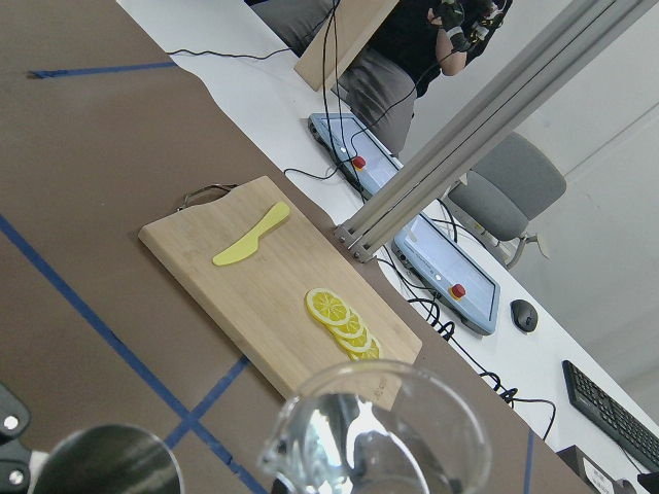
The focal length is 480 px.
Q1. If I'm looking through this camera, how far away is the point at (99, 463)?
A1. 16.6 centimeters

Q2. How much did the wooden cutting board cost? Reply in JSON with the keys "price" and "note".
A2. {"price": null, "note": "The photo doesn't show what the cutting board cost, so I can't tell."}

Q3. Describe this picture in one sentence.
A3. A wooden board with a yellow knife and lemon slices on it sits on a brown surface marked with blue tape, with a clear glass container in the foreground and a keyboard, a mouse, a grey chair and a partly visible person beyond.

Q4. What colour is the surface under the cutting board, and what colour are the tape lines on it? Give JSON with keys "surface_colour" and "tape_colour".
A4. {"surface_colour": "brown", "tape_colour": "blue"}

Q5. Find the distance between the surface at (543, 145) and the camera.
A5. 234.3 centimeters

